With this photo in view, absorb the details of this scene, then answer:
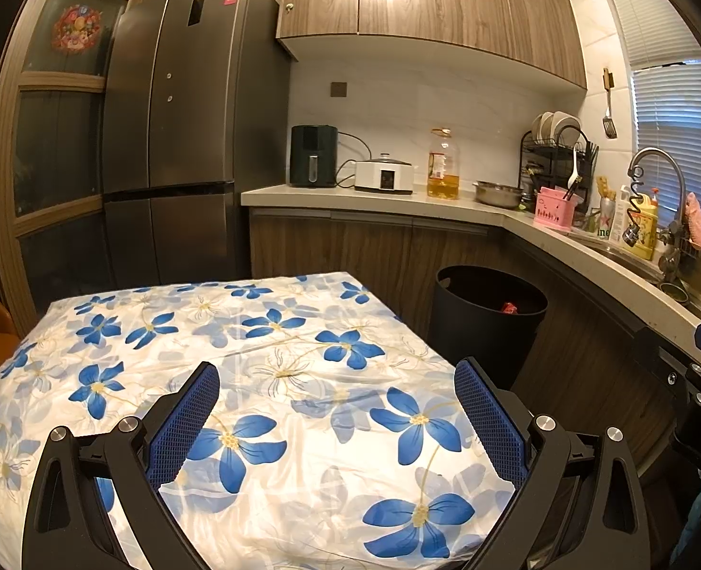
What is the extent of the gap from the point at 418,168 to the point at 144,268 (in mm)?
1419

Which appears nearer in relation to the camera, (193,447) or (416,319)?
(193,447)

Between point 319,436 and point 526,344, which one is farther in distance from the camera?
point 526,344

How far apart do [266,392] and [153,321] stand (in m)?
0.265

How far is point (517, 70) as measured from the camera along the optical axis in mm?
955

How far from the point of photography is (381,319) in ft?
1.703

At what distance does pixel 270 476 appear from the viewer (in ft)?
0.714

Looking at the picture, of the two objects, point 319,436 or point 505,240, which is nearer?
point 319,436

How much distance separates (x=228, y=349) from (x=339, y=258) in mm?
736

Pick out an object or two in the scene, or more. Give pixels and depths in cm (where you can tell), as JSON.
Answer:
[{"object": "tall fridge", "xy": [174, 133], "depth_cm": 80.3}, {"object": "red wrapper", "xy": [509, 308]}, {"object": "black round bin", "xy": [486, 320], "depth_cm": 40.5}, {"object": "flowered tablecloth", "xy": [254, 375], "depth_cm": 33.8}]

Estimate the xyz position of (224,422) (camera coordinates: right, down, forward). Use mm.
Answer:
(-131, 145, 262)

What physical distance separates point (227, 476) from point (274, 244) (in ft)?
3.131

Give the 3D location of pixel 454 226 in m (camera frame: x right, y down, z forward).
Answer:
(0.378, -0.211, 0.995)

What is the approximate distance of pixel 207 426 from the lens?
25.1 cm

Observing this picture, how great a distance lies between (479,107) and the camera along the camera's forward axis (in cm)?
126.3

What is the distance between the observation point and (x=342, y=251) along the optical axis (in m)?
1.068

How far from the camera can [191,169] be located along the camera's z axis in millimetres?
857

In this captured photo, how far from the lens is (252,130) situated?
99.8 centimetres
